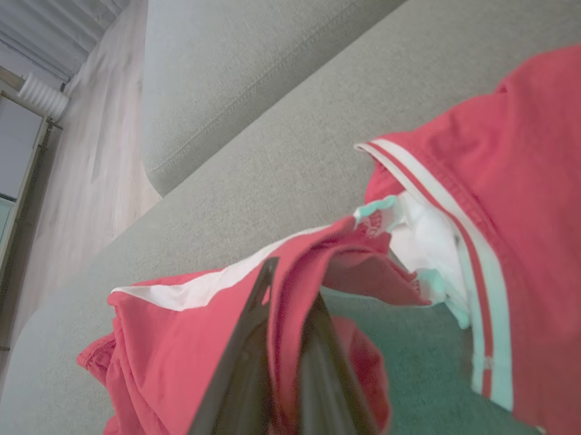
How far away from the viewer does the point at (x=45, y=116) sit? The depth is 2551 millimetres.
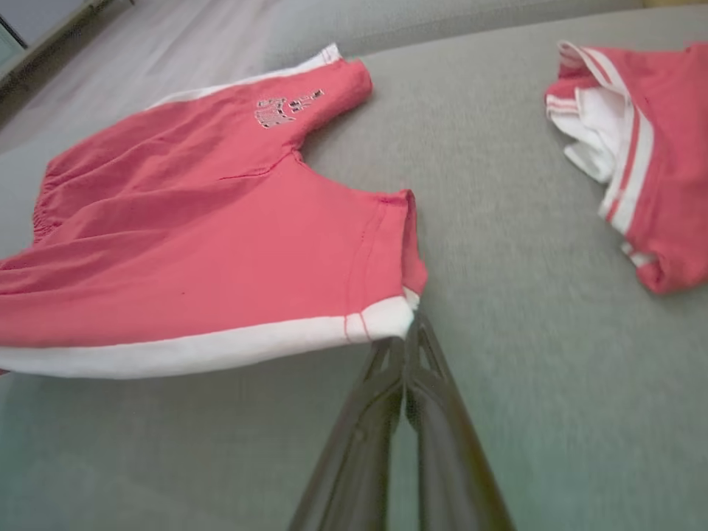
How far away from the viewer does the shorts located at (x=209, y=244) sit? The depth is 238 millimetres.
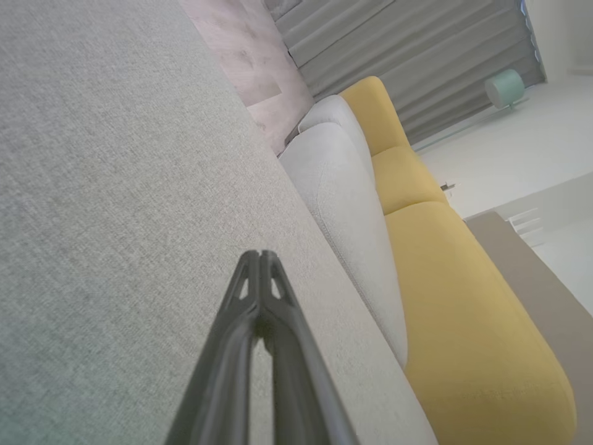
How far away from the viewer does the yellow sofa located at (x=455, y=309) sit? The depth is 986 millimetres.
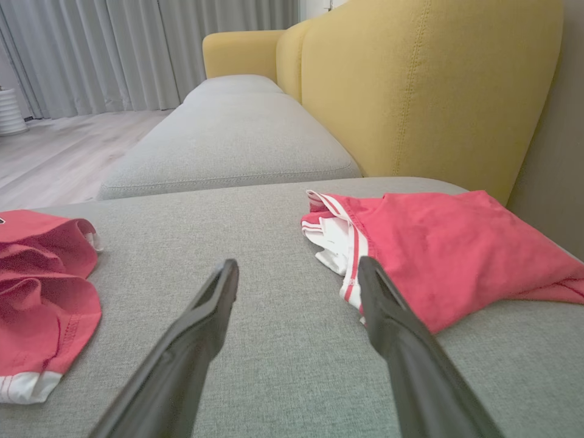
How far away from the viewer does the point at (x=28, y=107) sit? The depth is 3253 millimetres.
